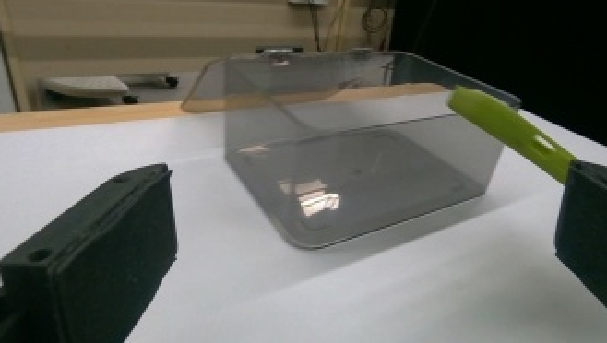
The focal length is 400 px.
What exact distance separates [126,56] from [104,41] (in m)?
0.08

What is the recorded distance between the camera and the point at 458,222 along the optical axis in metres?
0.35

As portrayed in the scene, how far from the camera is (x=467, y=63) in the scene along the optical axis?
1.62 m

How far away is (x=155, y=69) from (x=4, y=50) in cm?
43.7

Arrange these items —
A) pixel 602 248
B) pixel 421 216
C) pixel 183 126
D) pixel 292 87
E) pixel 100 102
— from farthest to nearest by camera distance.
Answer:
pixel 100 102 → pixel 183 126 → pixel 292 87 → pixel 421 216 → pixel 602 248

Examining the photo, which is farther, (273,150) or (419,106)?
(419,106)

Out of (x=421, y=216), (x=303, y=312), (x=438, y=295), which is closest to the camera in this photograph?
(x=303, y=312)

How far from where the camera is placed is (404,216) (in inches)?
13.23

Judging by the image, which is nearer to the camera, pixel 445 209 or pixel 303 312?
pixel 303 312

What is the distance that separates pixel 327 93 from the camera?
0.44 metres

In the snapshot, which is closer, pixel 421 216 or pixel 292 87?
pixel 421 216

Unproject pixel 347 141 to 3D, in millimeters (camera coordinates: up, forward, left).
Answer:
(20, 255, -29)

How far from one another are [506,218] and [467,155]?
7.7cm

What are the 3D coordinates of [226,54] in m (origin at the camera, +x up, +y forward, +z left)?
(0.460, 1.564, 0.301)

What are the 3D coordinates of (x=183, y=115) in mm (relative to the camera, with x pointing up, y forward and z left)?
(66, 472, 139)

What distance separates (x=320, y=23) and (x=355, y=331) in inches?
62.07

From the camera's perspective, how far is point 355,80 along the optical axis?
454mm

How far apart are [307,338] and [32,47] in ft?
4.60

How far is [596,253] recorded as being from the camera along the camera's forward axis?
0.08 m

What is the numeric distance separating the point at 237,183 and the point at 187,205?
5.2cm

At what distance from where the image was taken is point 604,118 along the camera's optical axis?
1186 millimetres

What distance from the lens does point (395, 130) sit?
270 mm

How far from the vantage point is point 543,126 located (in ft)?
1.90
